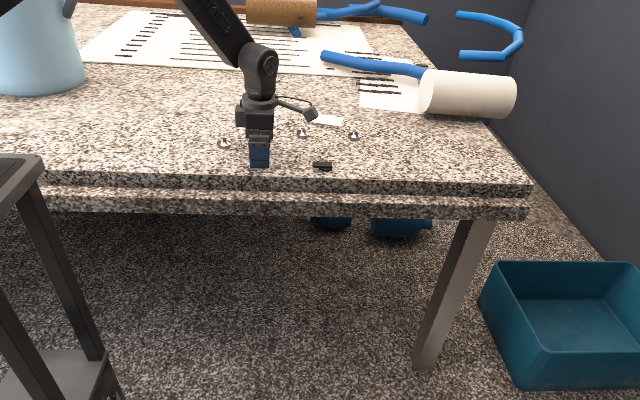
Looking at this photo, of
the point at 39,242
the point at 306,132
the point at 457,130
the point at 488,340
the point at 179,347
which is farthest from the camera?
the point at 488,340

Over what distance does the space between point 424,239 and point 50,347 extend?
148.8 cm

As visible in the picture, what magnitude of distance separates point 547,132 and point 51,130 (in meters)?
2.329

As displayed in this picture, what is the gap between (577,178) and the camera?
2034 millimetres

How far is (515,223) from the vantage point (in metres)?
2.023

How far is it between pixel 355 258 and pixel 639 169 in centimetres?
123.1

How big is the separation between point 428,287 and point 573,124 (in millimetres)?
1209

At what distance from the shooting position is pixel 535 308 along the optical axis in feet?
5.190

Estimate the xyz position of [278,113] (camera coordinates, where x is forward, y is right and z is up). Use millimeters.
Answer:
(1021, -104, 217)

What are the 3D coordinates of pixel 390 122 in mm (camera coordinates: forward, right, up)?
(1031, 179, 196)

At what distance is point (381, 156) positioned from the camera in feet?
2.920

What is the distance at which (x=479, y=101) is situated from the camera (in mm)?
1028

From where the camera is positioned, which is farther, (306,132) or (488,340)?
(488,340)

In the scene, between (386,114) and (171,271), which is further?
(171,271)

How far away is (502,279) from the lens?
55.42 inches

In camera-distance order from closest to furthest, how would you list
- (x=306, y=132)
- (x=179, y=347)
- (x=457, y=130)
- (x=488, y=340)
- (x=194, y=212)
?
1. (x=194, y=212)
2. (x=306, y=132)
3. (x=457, y=130)
4. (x=179, y=347)
5. (x=488, y=340)

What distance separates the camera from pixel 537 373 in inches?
48.94

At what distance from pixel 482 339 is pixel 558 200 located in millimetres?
1107

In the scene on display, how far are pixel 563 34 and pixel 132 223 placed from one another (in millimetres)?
2369

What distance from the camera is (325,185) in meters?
0.816

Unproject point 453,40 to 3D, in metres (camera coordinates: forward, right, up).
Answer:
(2.538, 0.833, 0.995)

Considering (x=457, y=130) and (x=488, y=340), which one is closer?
(x=457, y=130)

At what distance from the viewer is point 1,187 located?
1.633 feet
